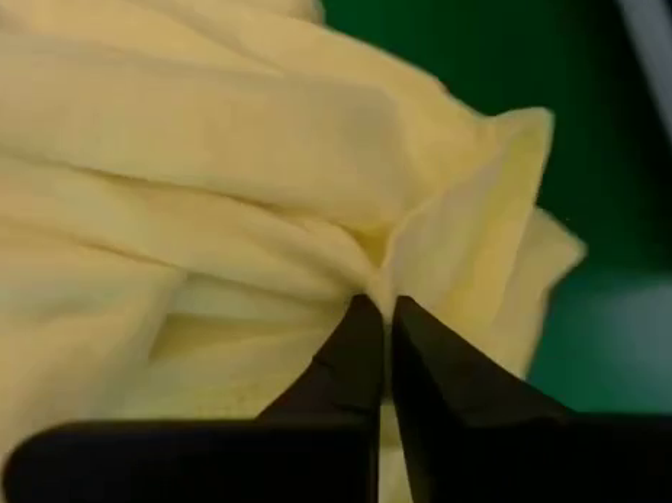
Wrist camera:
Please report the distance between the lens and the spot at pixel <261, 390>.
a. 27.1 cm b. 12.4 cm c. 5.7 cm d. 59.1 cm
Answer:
b
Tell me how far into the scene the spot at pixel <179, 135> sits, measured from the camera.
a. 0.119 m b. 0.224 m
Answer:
a
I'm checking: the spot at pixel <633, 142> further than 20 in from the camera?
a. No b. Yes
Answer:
a
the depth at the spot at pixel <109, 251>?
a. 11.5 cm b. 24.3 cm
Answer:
a
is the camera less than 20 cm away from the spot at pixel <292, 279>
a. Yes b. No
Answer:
a
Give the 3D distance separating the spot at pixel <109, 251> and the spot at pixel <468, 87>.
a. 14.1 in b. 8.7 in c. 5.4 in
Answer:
c
